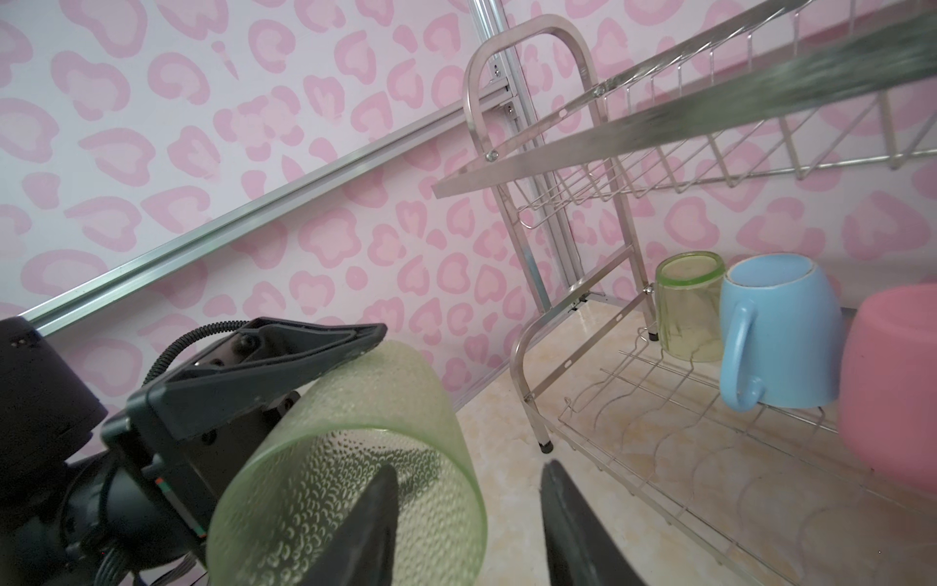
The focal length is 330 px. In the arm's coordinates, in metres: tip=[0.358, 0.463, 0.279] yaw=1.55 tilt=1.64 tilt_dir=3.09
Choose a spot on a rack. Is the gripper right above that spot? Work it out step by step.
Rack: pixel (698, 106)
Where the gripper would land: (462, 482)
Gap right in the image ≈ 0.103 m
Gap up in the image ≈ 0.040 m
Image right, in the arm's axes = (cos(yaw), sin(yaw)) = (cos(1.55), sin(1.55)) = (0.021, 1.000)
Image up, in the arm's axes = (-sin(yaw), cos(yaw)) = (-1.000, 0.021)
Move = gap right · image right + gap up · image up = 0.103 · (0.021, 1.000) + 0.040 · (-1.000, 0.021) = (-0.038, 0.104) m
Goal = tip + move = (0.358, 0.463) + (-0.038, 0.104) = (0.320, 0.567) m
Length of the move = √((-0.038)² + 0.104²) = 0.111 m
Lined up (within 0.02 m)? 0.111 ≥ 0.02, so no
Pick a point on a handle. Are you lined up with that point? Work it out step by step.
Handle: pixel (743, 399)
Where the gripper would land: (462, 482)
Gap right in the image ≈ 0.176 m
Gap up in the image ≈ 0.157 m
Image right, in the arm's axes = (cos(yaw), sin(yaw)) = (cos(1.55), sin(1.55)) = (0.021, 1.000)
Image up, in the arm's axes = (-sin(yaw), cos(yaw)) = (-1.000, 0.021)
Move = gap right · image right + gap up · image up = 0.176 · (0.021, 1.000) + 0.157 · (-1.000, 0.021) = (-0.153, 0.179) m
Goal = tip + move = (0.358, 0.463) + (-0.153, 0.179) = (0.205, 0.642) m
Length of the move = √((-0.153)² + 0.179²) = 0.235 m
Lined up (within 0.02 m)? 0.235 ≥ 0.02, so no
